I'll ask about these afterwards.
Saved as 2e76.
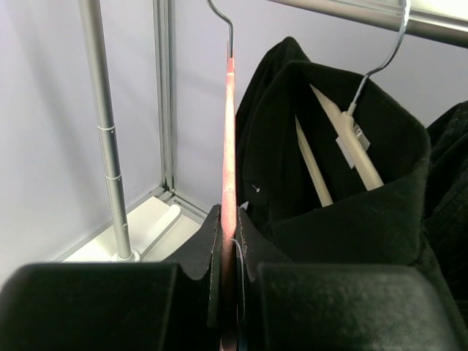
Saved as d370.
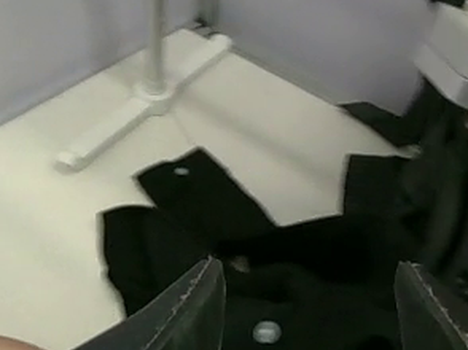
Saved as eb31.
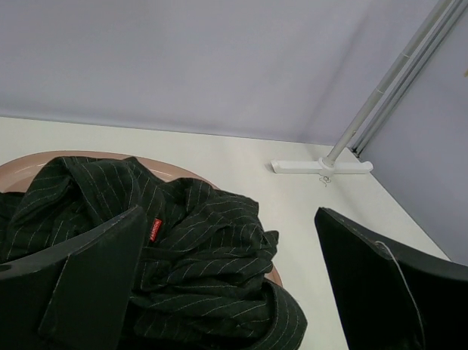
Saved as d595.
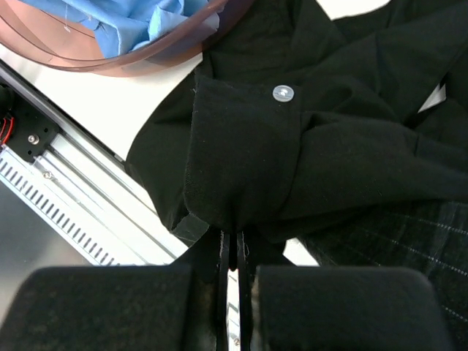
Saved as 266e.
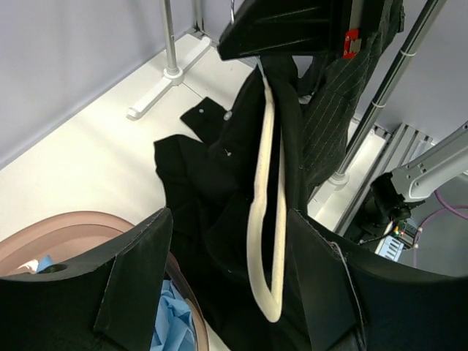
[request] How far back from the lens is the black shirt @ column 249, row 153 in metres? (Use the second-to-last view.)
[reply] The black shirt @ column 249, row 153 lies at roughly 0.128 meters from the camera.
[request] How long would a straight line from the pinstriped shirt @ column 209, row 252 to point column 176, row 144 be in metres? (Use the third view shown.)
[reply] The direct distance between the pinstriped shirt @ column 209, row 252 and point column 176, row 144 works out to 0.468 meters.
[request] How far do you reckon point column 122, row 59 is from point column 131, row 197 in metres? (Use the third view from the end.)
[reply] Between point column 122, row 59 and point column 131, row 197, the distance is 0.450 meters.
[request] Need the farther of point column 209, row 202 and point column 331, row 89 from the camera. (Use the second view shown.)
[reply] In terms of distance to the camera, between point column 209, row 202 and point column 331, row 89 the larger belongs to point column 331, row 89.
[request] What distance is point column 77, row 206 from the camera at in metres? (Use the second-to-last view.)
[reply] The estimated depth of point column 77, row 206 from the camera is 0.404 meters.
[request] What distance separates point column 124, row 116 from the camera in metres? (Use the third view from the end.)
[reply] Point column 124, row 116 appears at a camera distance of 0.696 meters.
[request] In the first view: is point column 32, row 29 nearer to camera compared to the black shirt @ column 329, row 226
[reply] no
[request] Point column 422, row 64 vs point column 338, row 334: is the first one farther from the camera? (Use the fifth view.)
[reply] yes
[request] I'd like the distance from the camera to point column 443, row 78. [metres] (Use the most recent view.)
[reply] Relative to the camera, point column 443, row 78 sits at a depth of 0.647 meters.
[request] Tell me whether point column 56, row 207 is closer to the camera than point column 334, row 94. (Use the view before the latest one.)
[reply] no
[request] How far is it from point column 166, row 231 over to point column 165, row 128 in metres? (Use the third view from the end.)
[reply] The vector from point column 166, row 231 to point column 165, row 128 has a length of 0.486 meters.
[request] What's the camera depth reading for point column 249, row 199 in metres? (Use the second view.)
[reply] From the lens, point column 249, row 199 is about 0.809 meters away.
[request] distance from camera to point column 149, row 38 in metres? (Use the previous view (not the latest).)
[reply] Measured from the camera, point column 149, row 38 is 0.309 meters away.
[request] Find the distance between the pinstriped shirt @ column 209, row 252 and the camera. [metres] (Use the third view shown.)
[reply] The pinstriped shirt @ column 209, row 252 has a depth from the camera of 0.278 meters.
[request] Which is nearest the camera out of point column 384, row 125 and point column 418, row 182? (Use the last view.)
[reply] Of point column 384, row 125 and point column 418, row 182, nearest the camera position is point column 418, row 182.
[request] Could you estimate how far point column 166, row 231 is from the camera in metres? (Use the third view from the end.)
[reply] Point column 166, row 231 sits 0.314 meters from the camera.
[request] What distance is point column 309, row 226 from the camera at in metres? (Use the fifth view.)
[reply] In camera coordinates, point column 309, row 226 has a depth of 0.112 meters.
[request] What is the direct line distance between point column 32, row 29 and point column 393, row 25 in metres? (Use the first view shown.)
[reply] The distance from point column 32, row 29 to point column 393, row 25 is 0.453 meters.
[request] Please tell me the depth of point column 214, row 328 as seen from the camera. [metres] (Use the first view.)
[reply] From where the picture was taken, point column 214, row 328 is about 0.066 meters away.
